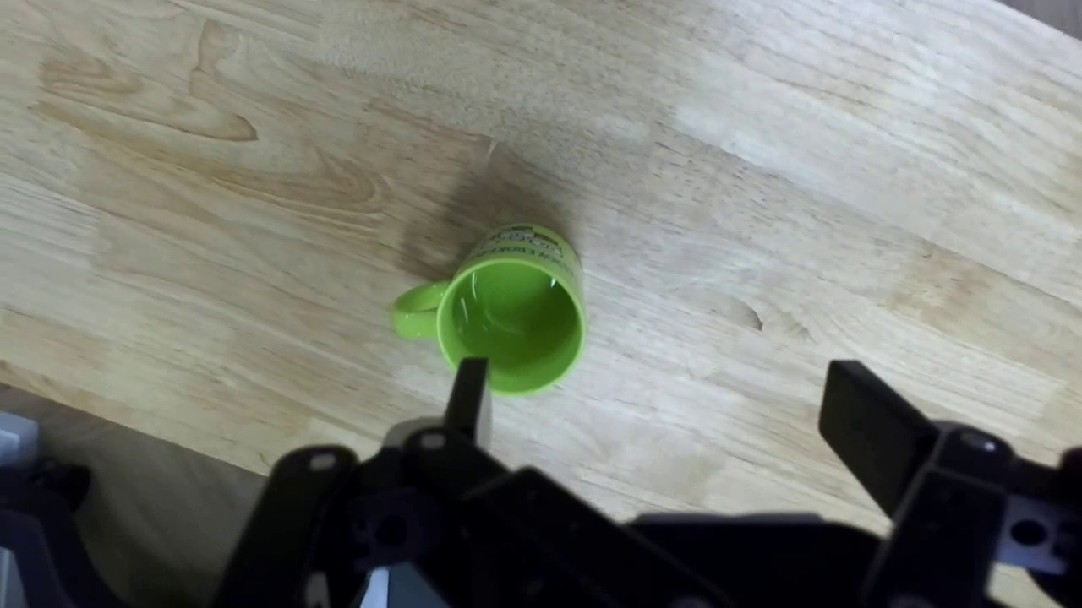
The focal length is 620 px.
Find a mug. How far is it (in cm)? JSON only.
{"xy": [501, 315], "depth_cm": 44.3}
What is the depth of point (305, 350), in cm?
46.7
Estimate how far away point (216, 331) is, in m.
0.466
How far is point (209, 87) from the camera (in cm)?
40.4
